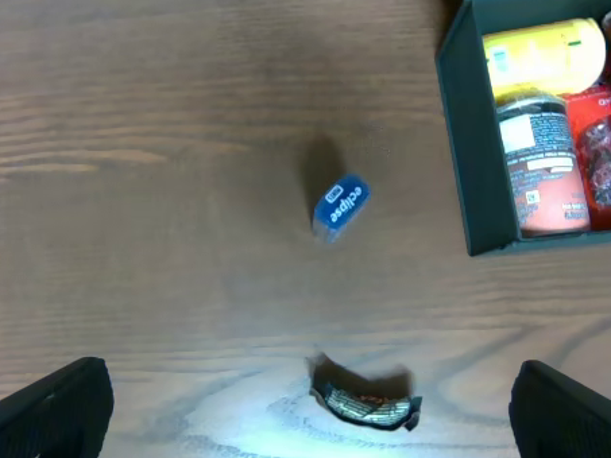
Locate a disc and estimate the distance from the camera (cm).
disc not visible

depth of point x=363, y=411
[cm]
31

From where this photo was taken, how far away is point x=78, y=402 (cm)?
8

